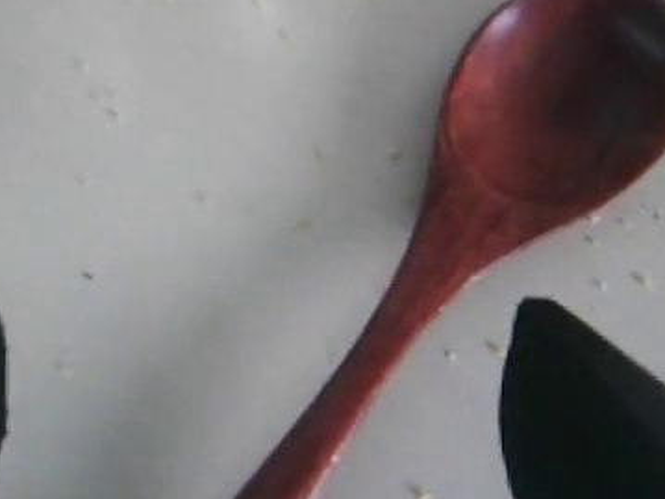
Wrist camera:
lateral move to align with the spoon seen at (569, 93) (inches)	2.6 right
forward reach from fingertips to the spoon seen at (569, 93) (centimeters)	7.8
